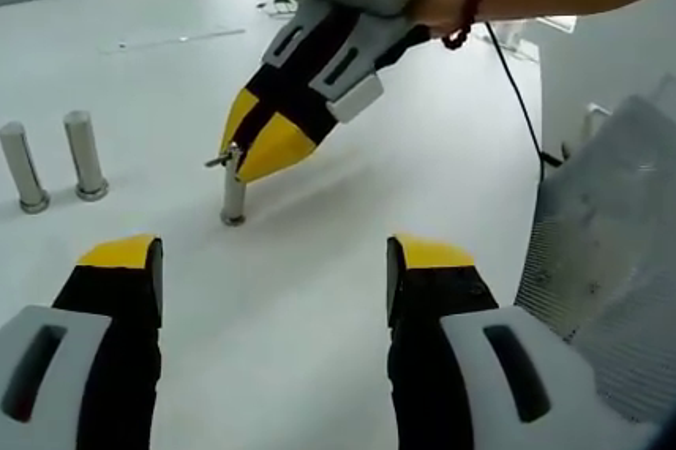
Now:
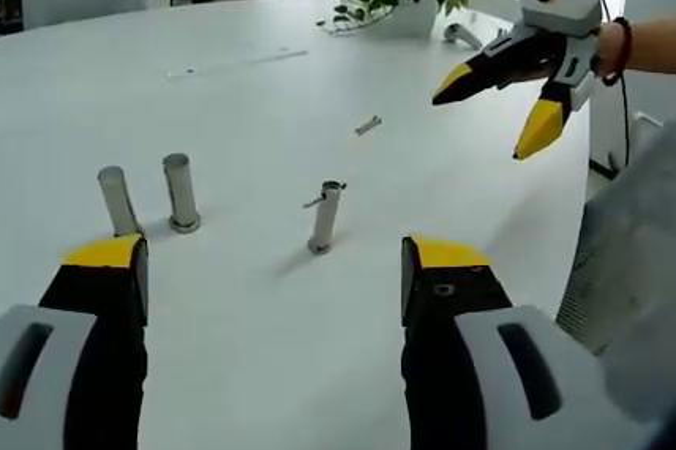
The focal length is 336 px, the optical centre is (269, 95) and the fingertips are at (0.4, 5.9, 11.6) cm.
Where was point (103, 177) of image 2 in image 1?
[3, 132]
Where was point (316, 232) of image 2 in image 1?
[228, 202]
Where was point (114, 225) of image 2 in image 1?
[19, 191]
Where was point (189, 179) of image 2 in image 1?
[93, 143]
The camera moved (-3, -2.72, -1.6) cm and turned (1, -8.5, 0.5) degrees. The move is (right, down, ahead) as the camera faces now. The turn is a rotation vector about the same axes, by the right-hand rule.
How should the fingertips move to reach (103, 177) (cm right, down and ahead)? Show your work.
Same point in image 1: (3, 132)
Lens distortion: significant, but it mostly cancels in the depth
Corrected for the turn = (3, 132) rotated by (-1, 8.5, -0.5) degrees = (76, 136)
Parallax in y = 136 - 177 = -41 px
Pixels from centre = 136 - 95 = 41 px
Depth = (focal length × move down - pixels from centre × move ahead) / parallax = (336 × (-2.72) - 41 × (-1.6)) / (-41) = (-913.92 - (-65.6)) / (-41) = -848.32 / (-41) = 20.7 cm
Right of the camera ≈ -11.5 cm
Down from the camera ≈ 5.7 cm
Offset = (right, down, depth) - fingertips = (-11.5, 5.7, 20.7) - (0.4, 5.9, 11.6) = (-11.9, -0.2, 9.1) cm
Between the fingers? no
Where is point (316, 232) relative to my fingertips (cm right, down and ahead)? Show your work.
Same point in image 1: (228, 202)
Lens distortion: too large to triangulate
Depth ≈ 23.1 cm
Right of the camera ≈ 3.5 cm
Down from the camera ≈ 10.1 cm
Offset = (right, down, depth) - fingertips = (3.5, 10.1, 23.1) - (0.4, 5.9, 11.6) = (3.1, 4.2, 11.5) cm
Between the fingers? no
